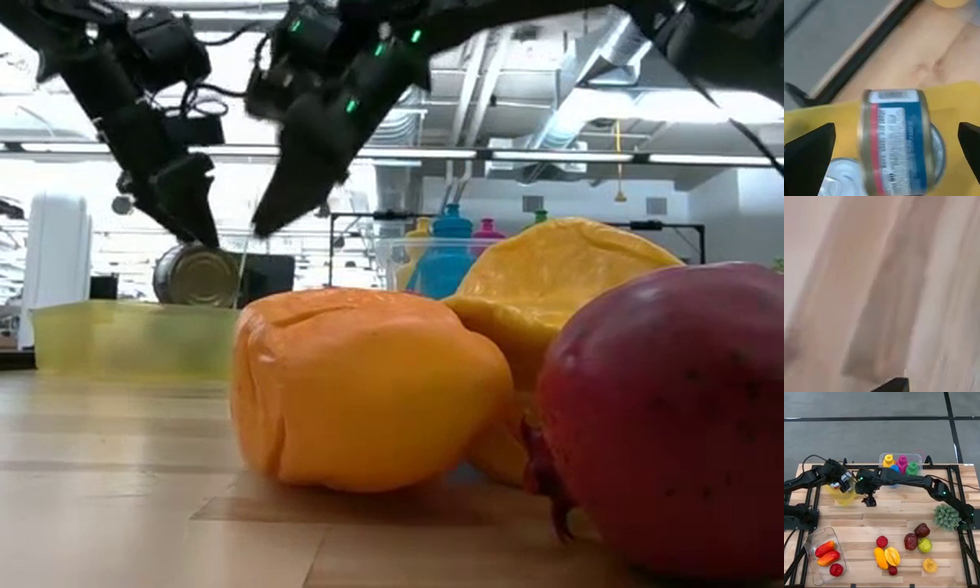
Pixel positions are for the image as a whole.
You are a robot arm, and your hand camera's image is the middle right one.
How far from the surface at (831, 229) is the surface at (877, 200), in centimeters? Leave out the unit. 3.9
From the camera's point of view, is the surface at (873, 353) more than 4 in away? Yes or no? yes
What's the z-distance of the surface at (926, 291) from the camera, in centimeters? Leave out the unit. 25.4
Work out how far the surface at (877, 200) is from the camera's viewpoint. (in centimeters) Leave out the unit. 28.4
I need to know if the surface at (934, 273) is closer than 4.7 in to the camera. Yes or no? no
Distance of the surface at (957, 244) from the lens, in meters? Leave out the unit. 0.261
